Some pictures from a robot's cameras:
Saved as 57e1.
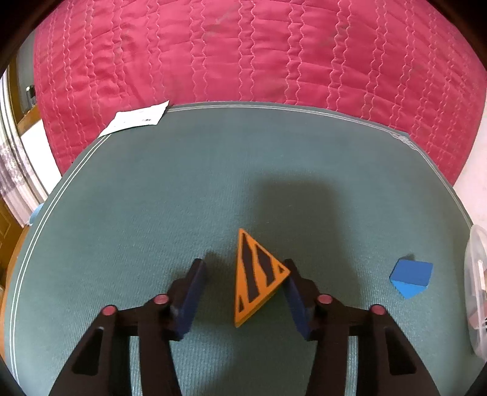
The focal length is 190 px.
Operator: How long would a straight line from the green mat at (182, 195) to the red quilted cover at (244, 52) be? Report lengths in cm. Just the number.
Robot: 33.0
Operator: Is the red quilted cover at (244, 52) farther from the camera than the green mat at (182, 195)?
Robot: yep
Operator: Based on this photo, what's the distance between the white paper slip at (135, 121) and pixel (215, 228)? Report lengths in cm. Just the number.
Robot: 30.7
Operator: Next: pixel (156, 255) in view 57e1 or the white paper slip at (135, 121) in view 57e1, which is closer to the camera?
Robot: pixel (156, 255) in view 57e1
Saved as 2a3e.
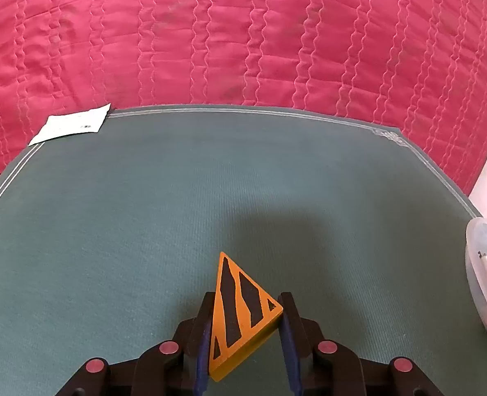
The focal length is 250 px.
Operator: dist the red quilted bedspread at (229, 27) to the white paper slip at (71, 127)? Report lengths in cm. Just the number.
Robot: 32.5
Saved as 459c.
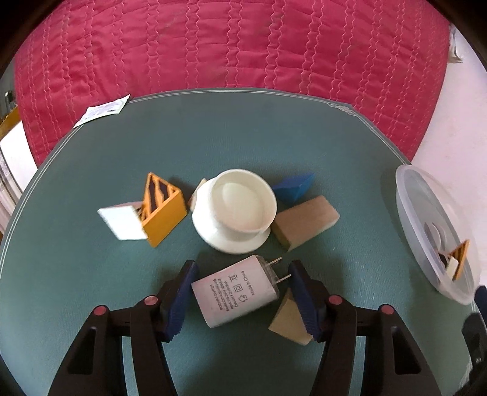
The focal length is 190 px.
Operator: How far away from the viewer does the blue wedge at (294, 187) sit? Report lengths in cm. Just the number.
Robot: 15.6
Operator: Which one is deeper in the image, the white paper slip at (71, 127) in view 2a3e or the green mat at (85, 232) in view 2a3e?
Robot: white paper slip
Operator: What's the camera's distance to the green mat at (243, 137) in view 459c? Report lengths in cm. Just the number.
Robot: 23.9
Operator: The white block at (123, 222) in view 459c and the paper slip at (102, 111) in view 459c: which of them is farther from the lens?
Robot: paper slip
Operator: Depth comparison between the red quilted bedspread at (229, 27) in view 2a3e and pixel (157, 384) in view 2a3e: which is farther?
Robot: red quilted bedspread at (229, 27) in view 2a3e
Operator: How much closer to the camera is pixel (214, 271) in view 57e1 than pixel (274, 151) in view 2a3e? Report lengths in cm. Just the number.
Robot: 19.8
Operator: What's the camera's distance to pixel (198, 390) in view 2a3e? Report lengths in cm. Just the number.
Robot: 5.8
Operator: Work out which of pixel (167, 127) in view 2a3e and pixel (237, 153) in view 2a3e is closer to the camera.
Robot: pixel (237, 153) in view 2a3e
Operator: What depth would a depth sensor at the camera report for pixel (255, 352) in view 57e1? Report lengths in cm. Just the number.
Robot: 9.2
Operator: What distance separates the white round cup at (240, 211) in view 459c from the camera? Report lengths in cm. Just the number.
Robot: 12.4
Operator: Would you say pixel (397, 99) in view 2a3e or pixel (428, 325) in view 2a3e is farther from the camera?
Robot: pixel (397, 99) in view 2a3e
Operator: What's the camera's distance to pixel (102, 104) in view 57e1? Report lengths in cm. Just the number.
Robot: 32.0
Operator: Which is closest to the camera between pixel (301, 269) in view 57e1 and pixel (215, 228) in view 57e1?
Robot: pixel (301, 269) in view 57e1
